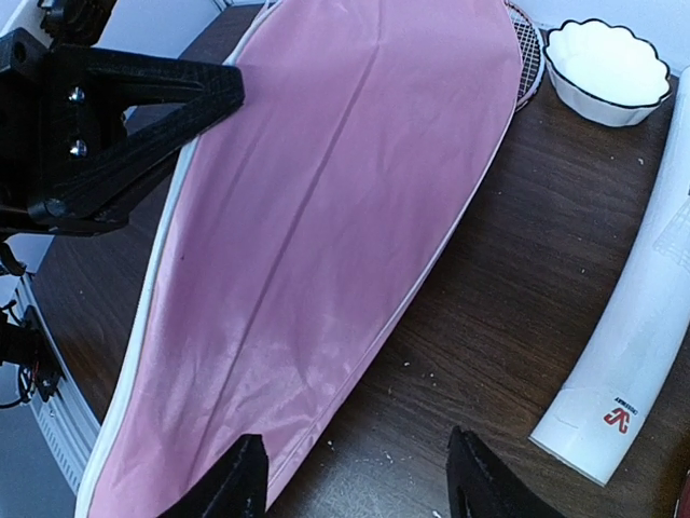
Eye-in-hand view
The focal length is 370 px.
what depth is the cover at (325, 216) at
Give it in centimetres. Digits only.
17.0
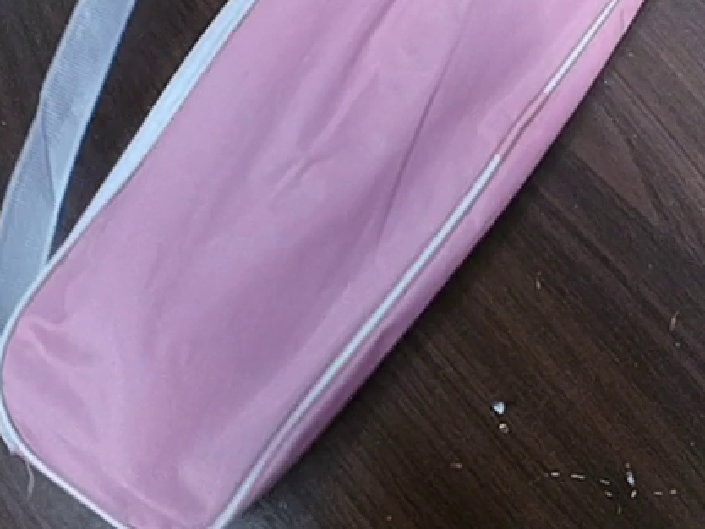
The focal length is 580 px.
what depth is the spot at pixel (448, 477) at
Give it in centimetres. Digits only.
15.5
